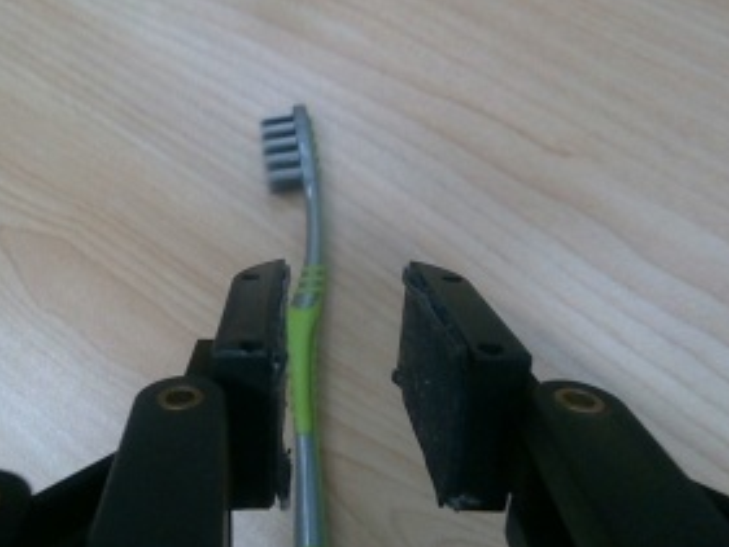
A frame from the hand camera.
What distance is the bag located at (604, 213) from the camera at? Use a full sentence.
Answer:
The camera can't see the bag from here.
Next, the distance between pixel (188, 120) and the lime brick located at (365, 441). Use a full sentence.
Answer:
No lime brick in view, so I can't say.
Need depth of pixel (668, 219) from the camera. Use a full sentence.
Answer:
Measured from the camera, pixel (668, 219) is 198 mm away.
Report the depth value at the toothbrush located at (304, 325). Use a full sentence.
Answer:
From the lens, the toothbrush located at (304, 325) is about 168 mm away.
